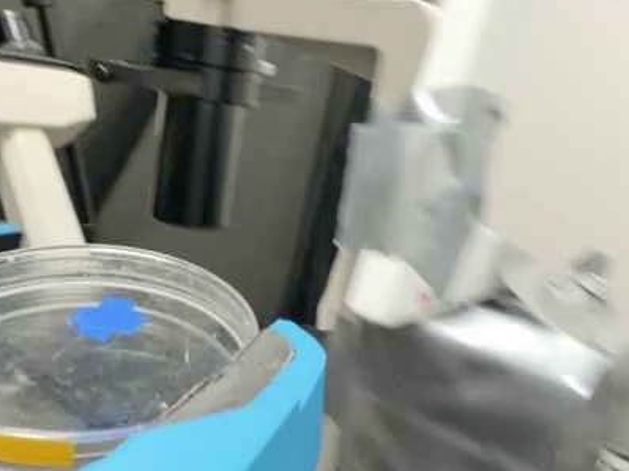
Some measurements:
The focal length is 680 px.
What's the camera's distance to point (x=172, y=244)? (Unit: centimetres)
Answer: 105.6
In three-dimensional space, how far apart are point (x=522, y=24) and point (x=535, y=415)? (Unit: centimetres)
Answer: 16.1
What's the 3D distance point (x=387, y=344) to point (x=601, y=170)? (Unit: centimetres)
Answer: 74.0
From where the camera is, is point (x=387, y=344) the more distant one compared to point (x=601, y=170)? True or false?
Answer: False.
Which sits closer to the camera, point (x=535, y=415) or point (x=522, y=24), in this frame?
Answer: point (x=535, y=415)
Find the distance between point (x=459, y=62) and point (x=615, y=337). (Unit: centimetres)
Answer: 14.4
